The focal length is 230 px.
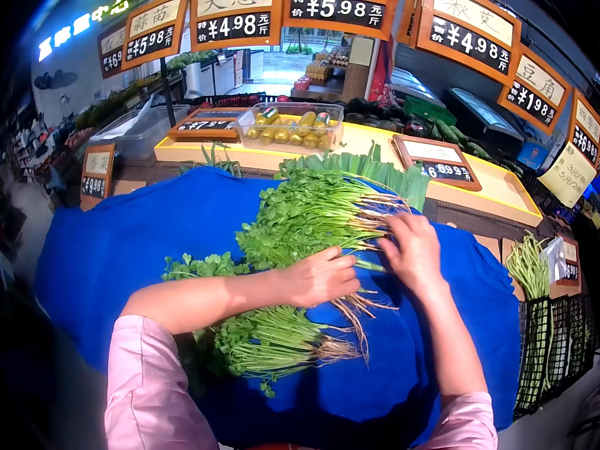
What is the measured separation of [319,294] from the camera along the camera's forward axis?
32.3cm

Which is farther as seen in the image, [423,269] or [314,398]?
[314,398]

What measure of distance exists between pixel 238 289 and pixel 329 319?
175 millimetres

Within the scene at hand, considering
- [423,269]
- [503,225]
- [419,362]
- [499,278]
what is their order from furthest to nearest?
1. [503,225]
2. [499,278]
3. [419,362]
4. [423,269]

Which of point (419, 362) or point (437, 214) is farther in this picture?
point (437, 214)

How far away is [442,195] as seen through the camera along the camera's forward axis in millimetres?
545

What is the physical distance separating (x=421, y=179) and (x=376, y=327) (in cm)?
37.9

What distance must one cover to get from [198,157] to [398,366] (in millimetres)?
702

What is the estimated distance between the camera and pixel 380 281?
394mm

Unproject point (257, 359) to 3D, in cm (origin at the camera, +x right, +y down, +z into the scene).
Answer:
(-7.3, 21.4, 31.9)

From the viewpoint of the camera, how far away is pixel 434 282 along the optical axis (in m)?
0.267

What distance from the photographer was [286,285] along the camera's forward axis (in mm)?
313

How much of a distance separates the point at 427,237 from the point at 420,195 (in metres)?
0.277

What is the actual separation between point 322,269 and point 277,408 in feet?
0.877

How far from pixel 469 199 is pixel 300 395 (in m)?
0.671

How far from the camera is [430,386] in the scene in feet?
0.985

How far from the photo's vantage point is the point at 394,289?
1.256 feet

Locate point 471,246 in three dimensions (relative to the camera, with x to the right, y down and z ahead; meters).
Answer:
(0.480, 0.061, 0.516)

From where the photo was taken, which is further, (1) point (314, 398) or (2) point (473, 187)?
(2) point (473, 187)

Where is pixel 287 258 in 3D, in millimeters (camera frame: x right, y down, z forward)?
(-23, 62, 420)

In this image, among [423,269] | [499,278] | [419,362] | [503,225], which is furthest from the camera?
[503,225]

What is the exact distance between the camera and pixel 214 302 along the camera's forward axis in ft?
0.878

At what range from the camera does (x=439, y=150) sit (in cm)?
66.1
